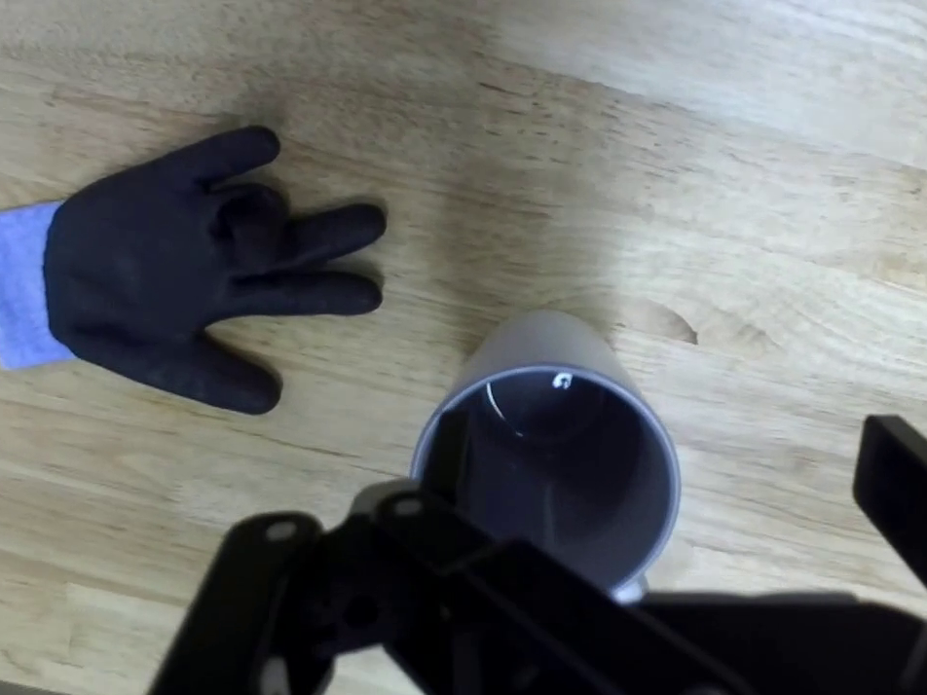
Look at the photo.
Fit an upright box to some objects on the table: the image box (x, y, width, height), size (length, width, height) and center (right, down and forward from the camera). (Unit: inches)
1. black glove: [44, 127, 342, 287]; [5.4, 4.9, 0.9]; [-4.5, -1.4, 13.2] in

